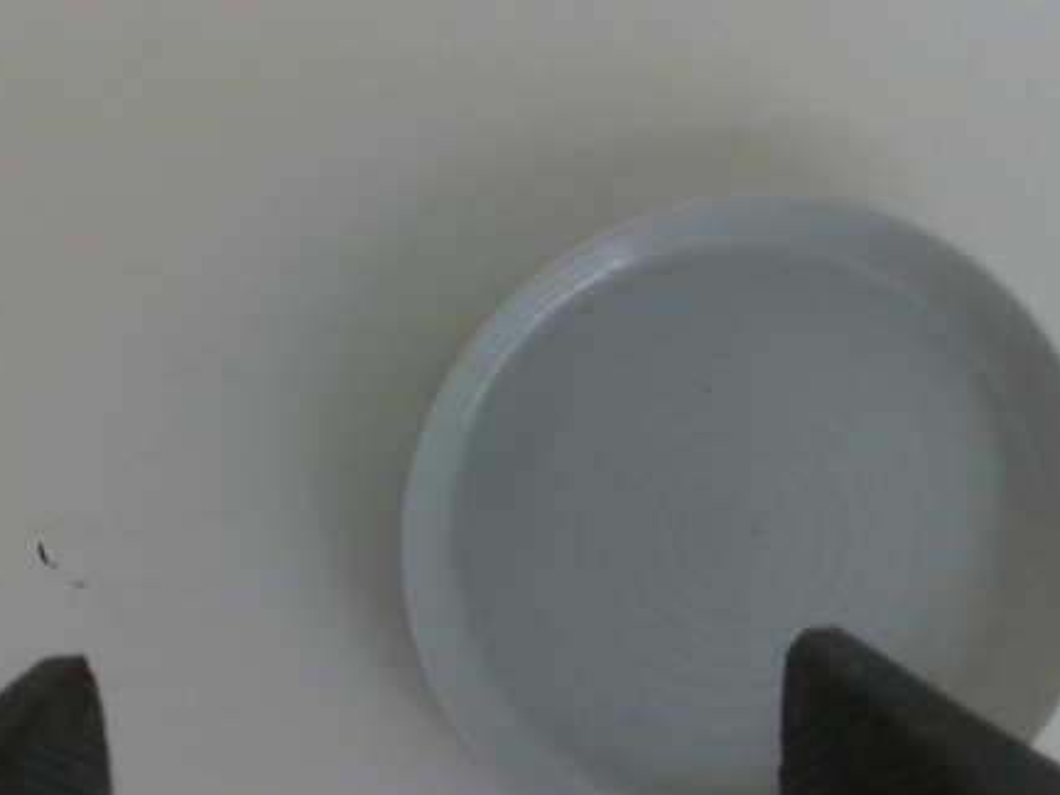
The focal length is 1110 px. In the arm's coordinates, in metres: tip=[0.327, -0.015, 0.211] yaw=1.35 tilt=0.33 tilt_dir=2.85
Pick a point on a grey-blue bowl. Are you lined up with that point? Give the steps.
Grey-blue bowl: pixel (754, 531)
Going straight down, the gripper lands at: (427, 520)
Offset right in the image ≈ 0.083 m
Offset up in the image ≈ -0.006 m
Image right, in the arm's axes = (cos(yaw), sin(yaw)) = (cos(1.35), sin(1.35)) = (0.219, 0.976)
Image up, in the arm's axes = (-sin(yaw), cos(yaw)) = (-0.976, 0.219)
Move = offset right · image right + offset up · image up = 0.083 · (0.219, 0.976) + (-0.006) · (-0.976, 0.219) = (0.024, 0.080) m
New position = tip + move = (0.327, -0.015) + (0.024, 0.080) = (0.351, 0.065) m
Distance to move = √(0.024² + 0.080²) = 0.084 m
Lined up (within 0.02 m)? 0.084 ≥ 0.02, so no
